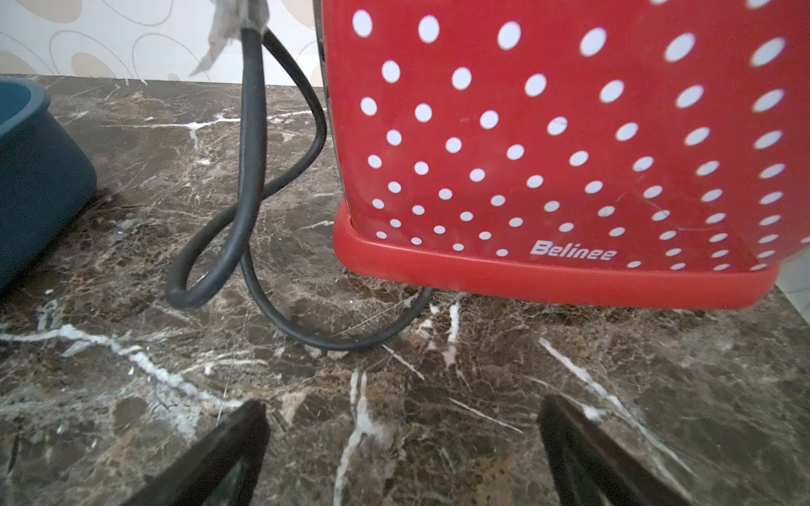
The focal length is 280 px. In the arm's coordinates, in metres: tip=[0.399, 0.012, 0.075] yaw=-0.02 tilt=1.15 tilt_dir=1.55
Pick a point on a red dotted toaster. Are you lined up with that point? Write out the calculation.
Red dotted toaster: at (572, 148)
Going straight down, the gripper lands at: (403, 443)
Gap right in the image ≈ 0.062 m
Gap up in the image ≈ 0.075 m
Image right, in the arm's axes = (cos(yaw), sin(yaw)) = (cos(-0.02), sin(-0.02)) = (1.000, -0.020)
Image up, in the arm's axes = (-sin(yaw), cos(yaw)) = (0.020, 1.000)
Move = gap right × image right + gap up × image up = 0.062 × (1.000, -0.020) + 0.075 × (0.020, 1.000) = (0.064, 0.074) m
New position = tip + move = (0.399, 0.012) + (0.064, 0.074) = (0.463, 0.086) m
Length of the move = √(0.064² + 0.074²) = 0.098 m
Lined up (within 0.02 m)? 0.098 ≥ 0.02, so no
